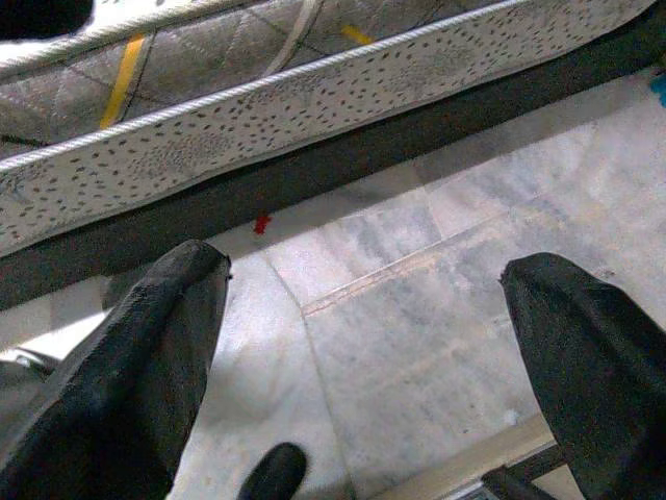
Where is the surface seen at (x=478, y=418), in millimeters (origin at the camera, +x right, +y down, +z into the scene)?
(229, 267, 658)

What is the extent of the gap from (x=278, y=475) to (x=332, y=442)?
0.09 metres

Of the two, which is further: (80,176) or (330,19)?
(80,176)

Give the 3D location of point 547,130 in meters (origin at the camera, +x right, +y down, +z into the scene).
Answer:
(0.405, -0.217, 0.787)

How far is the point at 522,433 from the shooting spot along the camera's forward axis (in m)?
0.65

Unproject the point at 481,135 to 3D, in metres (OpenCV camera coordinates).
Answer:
(0.274, -0.202, 0.771)

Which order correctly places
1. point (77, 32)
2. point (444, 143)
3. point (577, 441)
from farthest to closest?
point (444, 143) → point (77, 32) → point (577, 441)

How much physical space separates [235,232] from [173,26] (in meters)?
0.42

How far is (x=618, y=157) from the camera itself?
2.585 ft

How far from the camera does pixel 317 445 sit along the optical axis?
2.096 ft

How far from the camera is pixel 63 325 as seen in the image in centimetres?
64.3

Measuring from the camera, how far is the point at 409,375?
2.178 ft

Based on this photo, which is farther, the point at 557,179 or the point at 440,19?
the point at 557,179

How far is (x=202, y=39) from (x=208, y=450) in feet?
1.82

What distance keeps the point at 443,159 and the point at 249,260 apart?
0.38 metres

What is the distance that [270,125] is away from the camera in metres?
0.44

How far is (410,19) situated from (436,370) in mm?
504

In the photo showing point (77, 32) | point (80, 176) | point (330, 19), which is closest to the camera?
point (77, 32)

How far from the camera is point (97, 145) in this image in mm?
366

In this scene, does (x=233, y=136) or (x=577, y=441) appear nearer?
(x=577, y=441)

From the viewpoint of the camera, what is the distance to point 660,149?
799 millimetres

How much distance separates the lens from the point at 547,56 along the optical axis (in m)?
0.55

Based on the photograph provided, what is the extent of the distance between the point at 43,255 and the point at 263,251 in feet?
0.98
